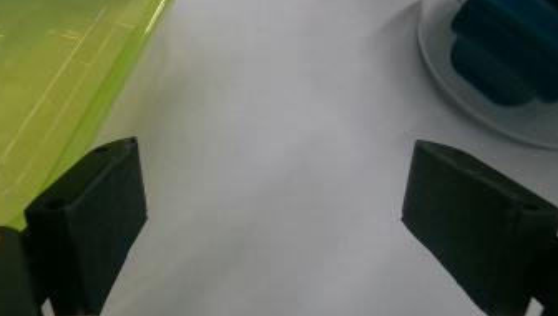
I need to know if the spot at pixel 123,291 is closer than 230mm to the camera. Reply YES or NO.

YES

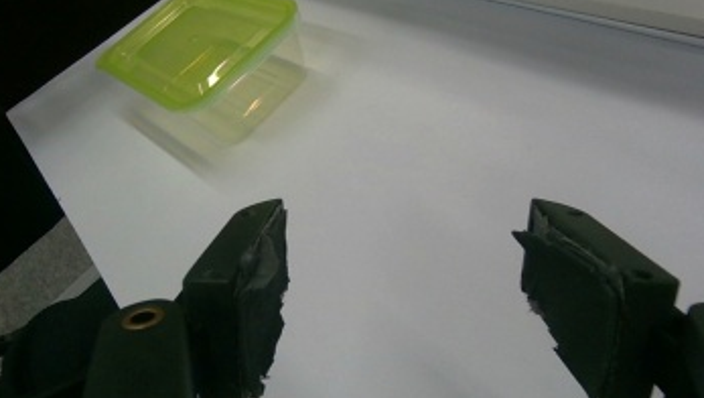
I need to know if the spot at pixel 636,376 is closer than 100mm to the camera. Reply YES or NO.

YES

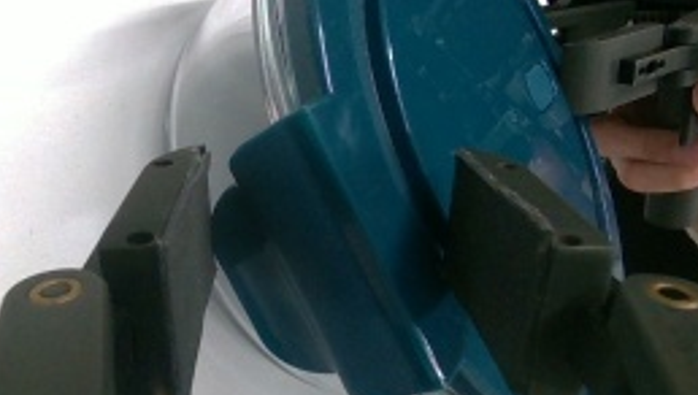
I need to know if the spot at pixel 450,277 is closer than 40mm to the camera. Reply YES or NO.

NO

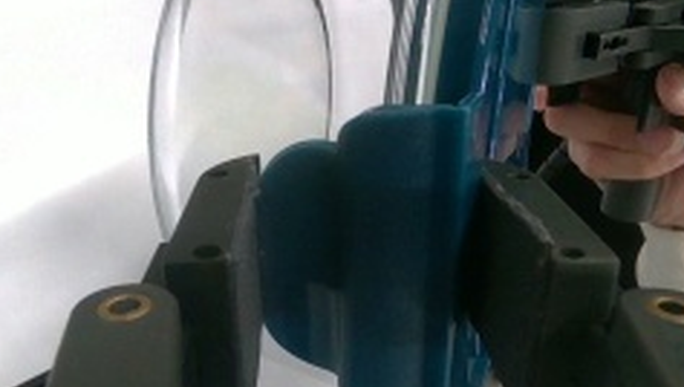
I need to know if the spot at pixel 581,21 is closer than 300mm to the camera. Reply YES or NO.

YES

